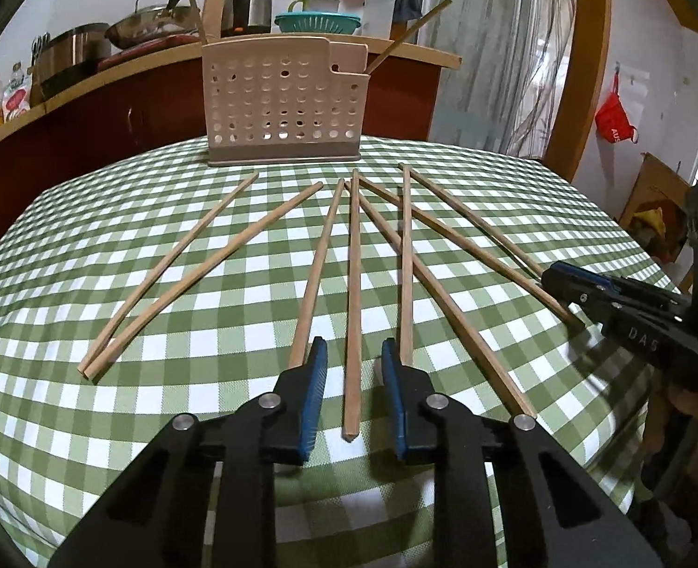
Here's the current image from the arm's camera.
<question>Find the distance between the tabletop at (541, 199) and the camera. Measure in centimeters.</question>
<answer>32.1 cm</answer>
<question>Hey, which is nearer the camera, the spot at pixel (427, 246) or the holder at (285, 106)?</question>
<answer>The spot at pixel (427, 246)</answer>
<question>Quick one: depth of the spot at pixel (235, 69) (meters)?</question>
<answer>0.214 m</answer>
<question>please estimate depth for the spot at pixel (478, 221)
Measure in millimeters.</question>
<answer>236 mm</answer>
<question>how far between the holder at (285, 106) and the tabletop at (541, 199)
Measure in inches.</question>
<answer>13.7 in</answer>
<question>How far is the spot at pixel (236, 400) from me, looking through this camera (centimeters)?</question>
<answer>11.0 cm</answer>
